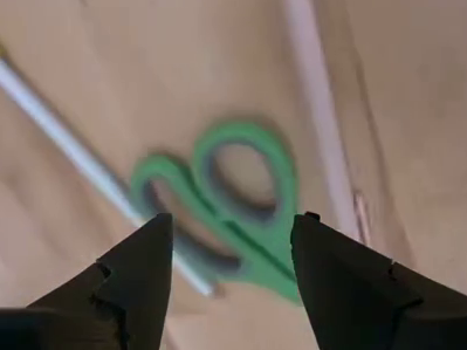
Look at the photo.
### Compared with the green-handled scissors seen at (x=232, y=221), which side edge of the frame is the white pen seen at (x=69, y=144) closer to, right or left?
left

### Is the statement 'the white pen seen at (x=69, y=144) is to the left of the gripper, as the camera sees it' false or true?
true

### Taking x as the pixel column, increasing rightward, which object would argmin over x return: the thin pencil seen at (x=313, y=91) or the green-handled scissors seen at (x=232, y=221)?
the green-handled scissors

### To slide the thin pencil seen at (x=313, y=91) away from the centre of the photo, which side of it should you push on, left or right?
left

